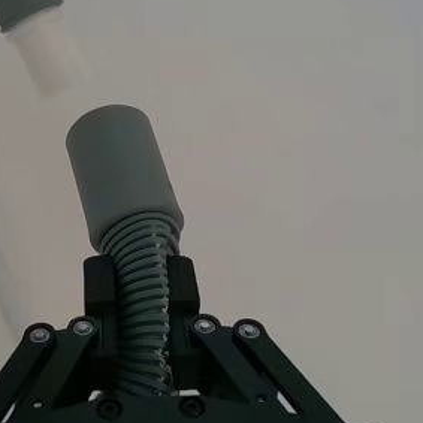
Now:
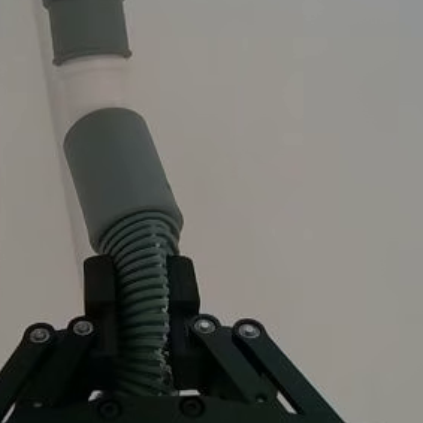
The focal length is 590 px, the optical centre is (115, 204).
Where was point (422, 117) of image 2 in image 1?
[275, 61]
